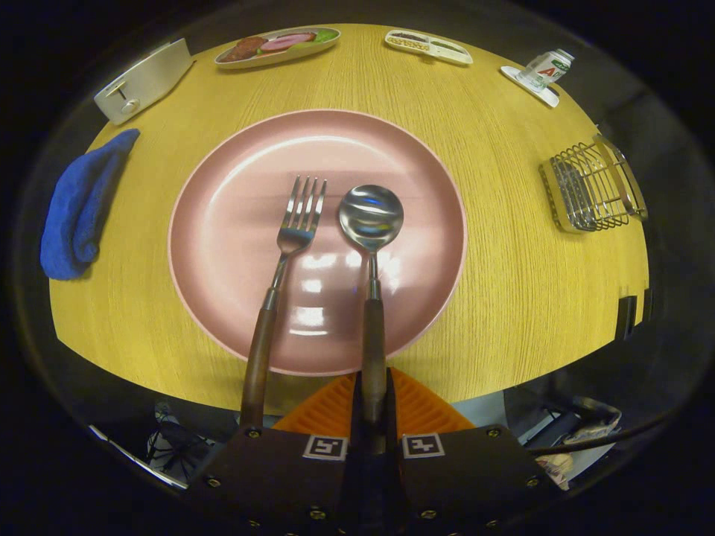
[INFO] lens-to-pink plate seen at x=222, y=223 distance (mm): 156
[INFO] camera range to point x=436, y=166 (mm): 159
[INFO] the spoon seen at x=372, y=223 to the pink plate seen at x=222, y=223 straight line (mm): 108
